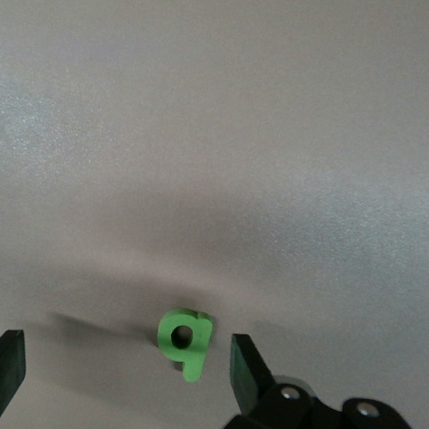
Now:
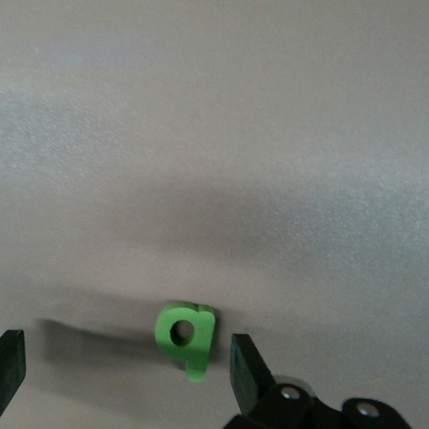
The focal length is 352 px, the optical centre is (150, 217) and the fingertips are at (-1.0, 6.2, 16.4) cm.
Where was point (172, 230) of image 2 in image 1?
[177, 241]
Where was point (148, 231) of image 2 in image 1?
[157, 242]
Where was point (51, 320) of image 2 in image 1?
[59, 317]
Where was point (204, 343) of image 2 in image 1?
[201, 346]
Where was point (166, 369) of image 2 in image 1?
[164, 369]
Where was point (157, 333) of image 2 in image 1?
[159, 336]
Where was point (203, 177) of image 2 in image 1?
[204, 189]
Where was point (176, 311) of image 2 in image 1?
[177, 317]
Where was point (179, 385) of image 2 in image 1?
[176, 383]
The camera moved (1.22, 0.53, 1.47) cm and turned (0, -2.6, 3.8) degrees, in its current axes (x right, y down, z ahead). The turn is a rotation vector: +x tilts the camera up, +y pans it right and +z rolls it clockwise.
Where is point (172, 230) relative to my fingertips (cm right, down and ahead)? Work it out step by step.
Match in image 1: (177, 241)
Lens distortion: small
Corrected for the turn = (177, 241) rotated by (0, 2.6, -3.8) degrees = (195, 239)
Shift in x = 195 - 172 = 23 px
Pixels from centre = 195 - 150 = 45 px
Depth = (focal length * move right - pixels from centre * move ahead) / shift = (352 * 1.22 - 45 * 1.47) / 23 = (429.44 - 66.15) / 23 = 363.29 / 23 = 15.8 cm
Right of the camera = (x - centre x) * depth / focal length = (172 - 150) * 15.8 / 352 = 1.0 cm
Down from the camera = (y - centre y) * depth / focal length = (230 - 217) * 15.8 / 352 = 0.6 cm
Offset = (right, down, depth) - fingertips = (1.0, 0.6, 15.8) - (-1.0, 6.2, 16.4) = (2.0, -5.6, -0.6) cm
Between the fingers? no
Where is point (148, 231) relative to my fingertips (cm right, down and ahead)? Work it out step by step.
Match in image 1: (157, 242)
Lens distortion: small
Corrected for the turn = (157, 242) rotated by (0, 2.6, -3.8) degrees = (175, 241)
Shift in x = 175 - 148 = 27 px
Pixels from centre = 175 - 150 = 25 px
Depth = (focal length * move right - pixels from centre * move ahead) / shift = (352 * 1.22 - 25 * 1.47) / 27 = (429.44 - 36.75) / 27 = 392.69 / 27 = 14.5 cm
Right of the camera = (x - centre x) * depth / focal length = (148 - 150) * 14.5 / 352 = -0.1 cm
Down from the camera = (y - centre y) * depth / focal length = (231 - 217) * 14.5 / 352 = 0.6 cm
Offset = (right, down, depth) - fingertips = (-0.1, 0.6, 14.5) - (-1.0, 6.2, 16.4) = (0.9, -5.6, -1.9) cm
Between the fingers? no
